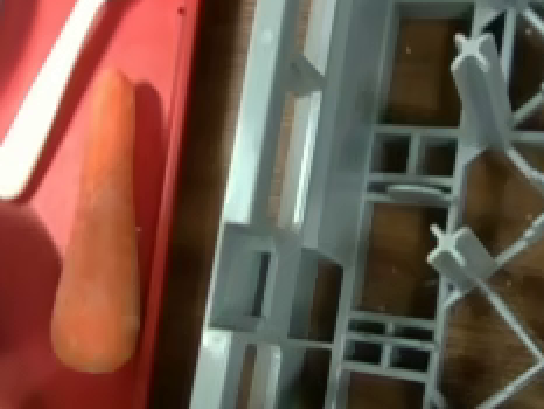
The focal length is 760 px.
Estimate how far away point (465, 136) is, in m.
0.269
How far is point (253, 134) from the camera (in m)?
0.212
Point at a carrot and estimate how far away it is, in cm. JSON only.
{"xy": [96, 312], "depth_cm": 29.9}
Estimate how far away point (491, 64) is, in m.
0.206
